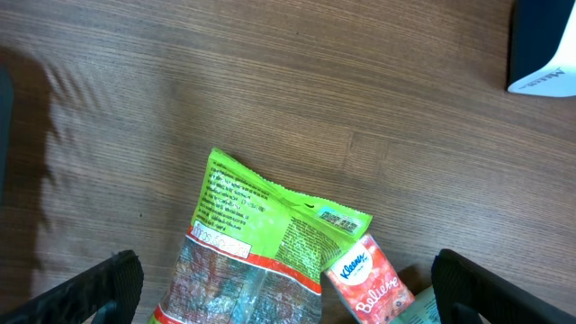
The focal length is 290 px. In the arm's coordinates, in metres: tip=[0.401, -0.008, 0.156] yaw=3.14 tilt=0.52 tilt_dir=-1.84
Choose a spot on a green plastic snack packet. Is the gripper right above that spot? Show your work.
Green plastic snack packet: pixel (268, 235)
Where the gripper would land: (261, 213)
Gap right in the image ≈ 0.005 m
Gap up in the image ≈ -0.016 m
Image right, in the arm's axes = (cos(yaw), sin(yaw)) = (cos(3.14), sin(3.14)) = (-1.000, 0.002)
Image up, in the arm's axes = (-sin(yaw), cos(yaw)) = (-0.002, -1.000)
Move = gap right * image right + gap up * image up = 0.005 * (-1.000, 0.002) + (-0.016) * (-0.002, -1.000) = (-0.005, 0.016) m
Goal = tip + move = (0.401, -0.008) + (-0.005, 0.016) = (0.396, 0.008) m
Distance to move = sqrt((-0.005)^2 + 0.016^2) = 0.017 m
Lined up (within 0.02 m)? 0.017 < 0.02, so yes
